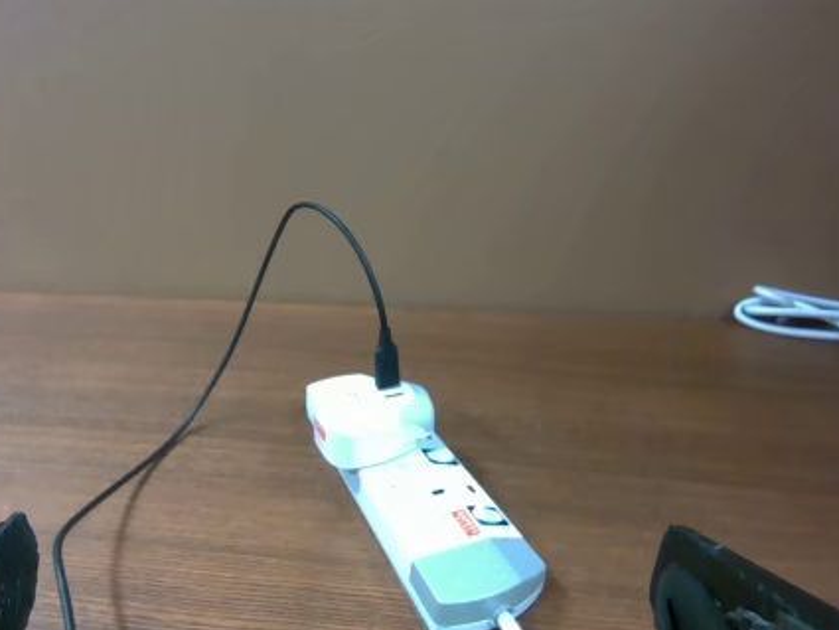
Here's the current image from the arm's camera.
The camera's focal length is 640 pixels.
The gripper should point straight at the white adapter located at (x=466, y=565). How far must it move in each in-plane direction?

right: 5.7 centimetres, then down: 16.3 centimetres

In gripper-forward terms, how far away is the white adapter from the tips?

15.8 centimetres

